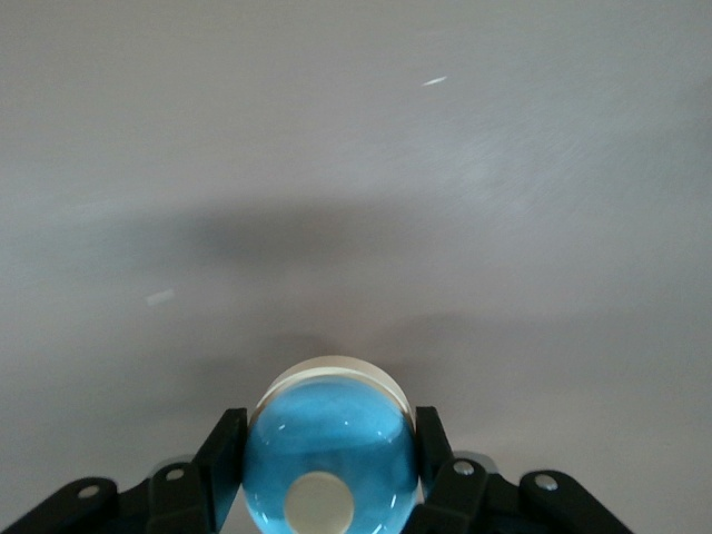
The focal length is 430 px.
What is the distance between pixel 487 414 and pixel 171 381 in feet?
0.526

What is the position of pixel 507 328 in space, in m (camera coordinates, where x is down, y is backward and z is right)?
(0.029, -0.207, 0.072)

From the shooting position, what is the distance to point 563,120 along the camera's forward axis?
0.630 ft

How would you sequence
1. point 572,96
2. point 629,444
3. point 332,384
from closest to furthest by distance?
point 332,384, point 572,96, point 629,444

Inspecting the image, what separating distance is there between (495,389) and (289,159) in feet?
0.489

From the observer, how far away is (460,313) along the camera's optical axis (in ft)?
0.679

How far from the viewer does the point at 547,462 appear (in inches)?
8.50

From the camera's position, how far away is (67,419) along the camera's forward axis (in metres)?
0.224

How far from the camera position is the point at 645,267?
0.200 meters

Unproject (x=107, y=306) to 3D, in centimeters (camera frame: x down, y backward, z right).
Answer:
(1.9, -21.4, -12.6)

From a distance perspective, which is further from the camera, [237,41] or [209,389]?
[209,389]

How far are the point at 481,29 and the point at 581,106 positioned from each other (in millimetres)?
56

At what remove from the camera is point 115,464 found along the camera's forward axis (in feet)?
0.744

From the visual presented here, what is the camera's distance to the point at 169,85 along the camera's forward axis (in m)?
0.197

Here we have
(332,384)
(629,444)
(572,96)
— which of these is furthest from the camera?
(629,444)

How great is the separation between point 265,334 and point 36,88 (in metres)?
0.158

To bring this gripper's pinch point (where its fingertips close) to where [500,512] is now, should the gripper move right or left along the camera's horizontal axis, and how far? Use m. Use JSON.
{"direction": "right", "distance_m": 0.045}

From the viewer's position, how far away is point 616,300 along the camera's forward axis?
20.3cm

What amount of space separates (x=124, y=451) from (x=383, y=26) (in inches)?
9.73

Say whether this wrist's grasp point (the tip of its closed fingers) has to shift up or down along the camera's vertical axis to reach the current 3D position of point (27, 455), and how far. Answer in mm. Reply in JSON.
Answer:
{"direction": "down", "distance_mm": 40}

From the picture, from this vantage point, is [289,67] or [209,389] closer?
[289,67]

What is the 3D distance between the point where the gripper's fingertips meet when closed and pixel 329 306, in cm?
6.2

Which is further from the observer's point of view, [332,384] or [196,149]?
[196,149]

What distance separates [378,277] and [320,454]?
98 mm

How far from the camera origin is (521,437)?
8.45 inches

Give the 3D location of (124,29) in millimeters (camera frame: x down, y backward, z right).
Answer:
(-109, -195, -107)

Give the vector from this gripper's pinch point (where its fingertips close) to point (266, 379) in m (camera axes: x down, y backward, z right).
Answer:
(-0.004, -0.053, -0.036)
